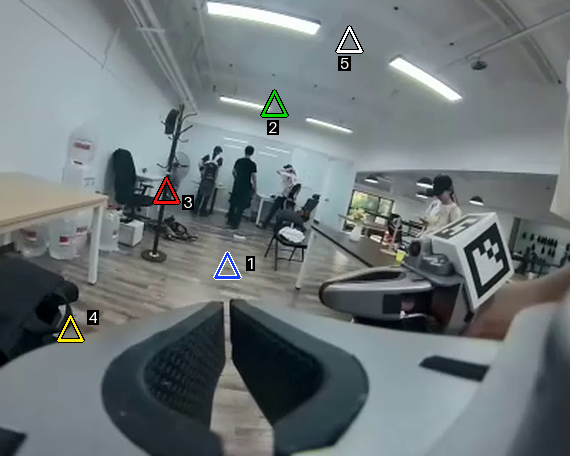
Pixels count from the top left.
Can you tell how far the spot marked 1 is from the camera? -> 2.70 m
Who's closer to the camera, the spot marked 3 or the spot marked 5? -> the spot marked 3
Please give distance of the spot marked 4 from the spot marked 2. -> 5.94 m
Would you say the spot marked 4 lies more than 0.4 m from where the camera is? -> yes
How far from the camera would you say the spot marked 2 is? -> 5.15 m
